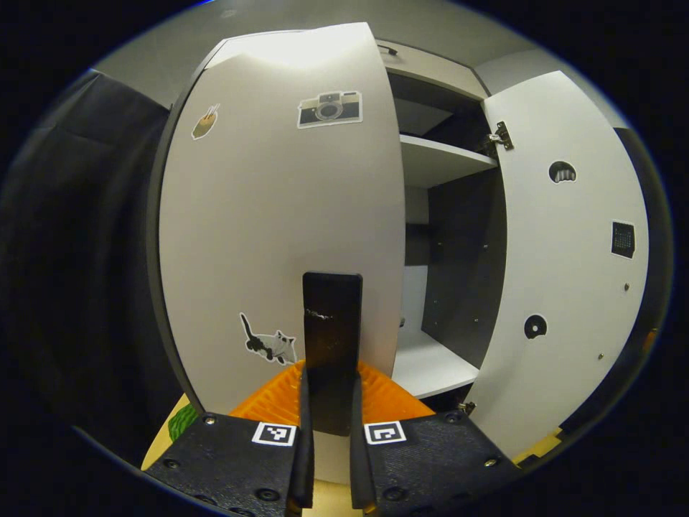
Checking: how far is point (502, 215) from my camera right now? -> About 12.3 inches
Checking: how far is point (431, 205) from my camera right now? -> About 20.3 inches
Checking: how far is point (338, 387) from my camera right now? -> About 4.3 inches
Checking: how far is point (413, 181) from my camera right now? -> About 18.5 inches
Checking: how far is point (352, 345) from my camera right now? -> About 4.2 inches
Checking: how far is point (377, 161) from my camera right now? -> About 5.2 inches
